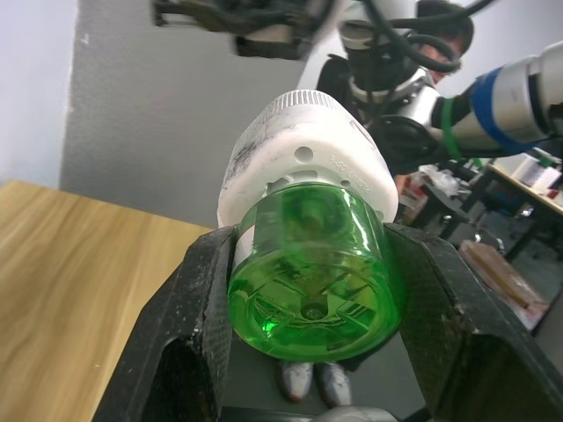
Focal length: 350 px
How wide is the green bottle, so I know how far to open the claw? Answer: approx. 1.4 in
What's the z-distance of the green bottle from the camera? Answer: approx. 3.1 in
